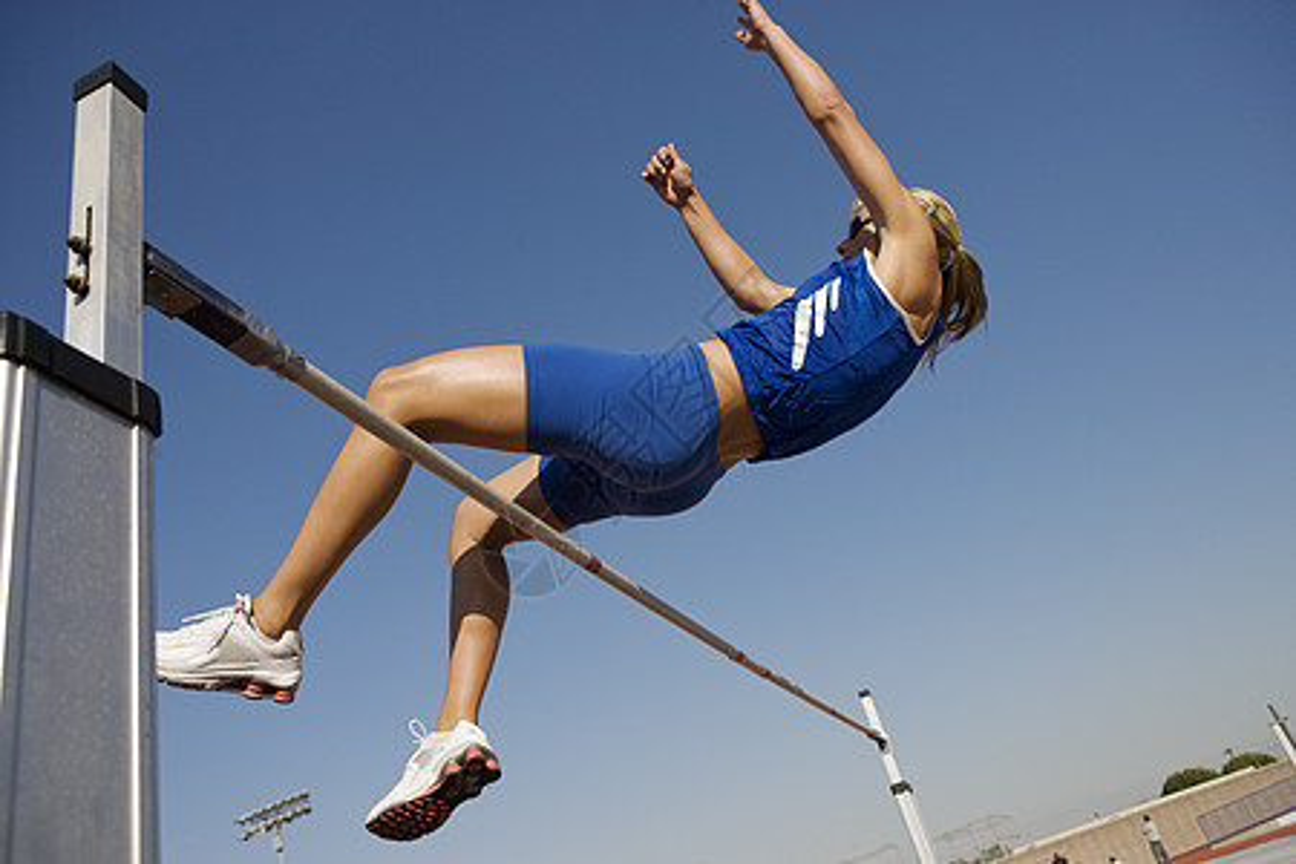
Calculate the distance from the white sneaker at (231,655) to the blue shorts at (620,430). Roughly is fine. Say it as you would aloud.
Seventy-four centimetres
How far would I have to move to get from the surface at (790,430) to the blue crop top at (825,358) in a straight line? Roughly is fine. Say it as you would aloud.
Sixteen centimetres
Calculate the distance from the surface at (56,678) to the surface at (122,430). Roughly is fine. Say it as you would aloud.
Twenty-nine centimetres
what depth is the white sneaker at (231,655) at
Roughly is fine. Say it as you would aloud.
One hundred ninety-nine centimetres
